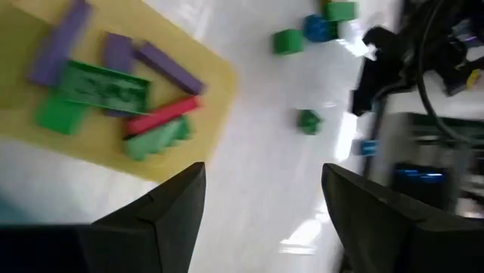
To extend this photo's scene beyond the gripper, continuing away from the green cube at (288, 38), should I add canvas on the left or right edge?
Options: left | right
left
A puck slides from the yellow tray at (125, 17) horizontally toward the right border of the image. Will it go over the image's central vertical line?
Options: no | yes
yes
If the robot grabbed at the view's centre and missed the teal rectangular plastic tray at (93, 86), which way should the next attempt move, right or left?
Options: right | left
left
